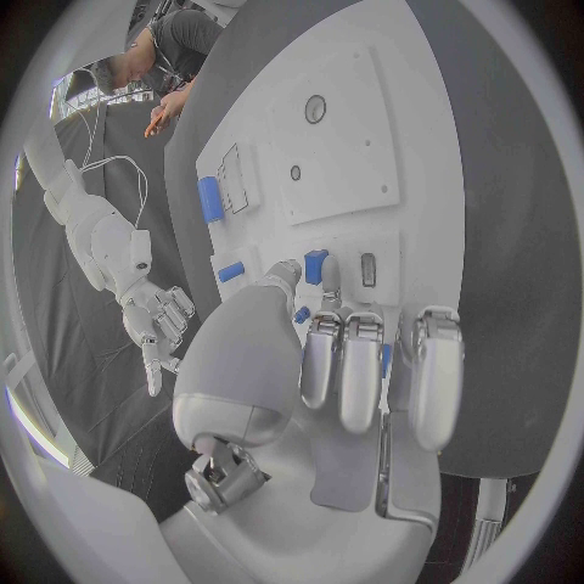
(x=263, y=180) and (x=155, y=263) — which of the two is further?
(x=155, y=263)

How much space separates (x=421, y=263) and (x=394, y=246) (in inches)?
1.06

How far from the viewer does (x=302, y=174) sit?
14.2 cm

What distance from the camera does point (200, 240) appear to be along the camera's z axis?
37.7 centimetres

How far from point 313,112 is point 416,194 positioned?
10.4cm

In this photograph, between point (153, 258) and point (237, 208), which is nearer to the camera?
point (237, 208)

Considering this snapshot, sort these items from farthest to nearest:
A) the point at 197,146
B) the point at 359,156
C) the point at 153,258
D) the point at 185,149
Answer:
the point at 153,258, the point at 185,149, the point at 197,146, the point at 359,156

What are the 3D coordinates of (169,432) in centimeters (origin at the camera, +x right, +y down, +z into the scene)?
(-81.3, 73.6, 74.1)

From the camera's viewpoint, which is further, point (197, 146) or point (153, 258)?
point (153, 258)

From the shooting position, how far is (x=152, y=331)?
17.7 centimetres

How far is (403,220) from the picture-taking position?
109mm

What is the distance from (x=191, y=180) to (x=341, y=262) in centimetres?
40.5

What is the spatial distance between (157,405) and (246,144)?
1.40 meters

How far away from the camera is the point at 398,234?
107 mm

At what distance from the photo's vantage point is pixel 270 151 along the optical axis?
0.16 meters

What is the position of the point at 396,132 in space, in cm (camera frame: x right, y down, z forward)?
(7.8, -9.8, 8.8)

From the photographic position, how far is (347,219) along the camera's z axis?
139 mm

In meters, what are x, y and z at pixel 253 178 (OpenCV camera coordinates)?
(-0.050, -0.115, 0.184)

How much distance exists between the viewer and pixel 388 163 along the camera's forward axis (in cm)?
9.5

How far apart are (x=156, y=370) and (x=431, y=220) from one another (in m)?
0.33

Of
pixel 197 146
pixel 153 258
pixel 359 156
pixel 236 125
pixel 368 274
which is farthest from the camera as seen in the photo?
pixel 153 258

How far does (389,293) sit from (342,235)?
0.193 feet

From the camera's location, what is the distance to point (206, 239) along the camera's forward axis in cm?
34.9
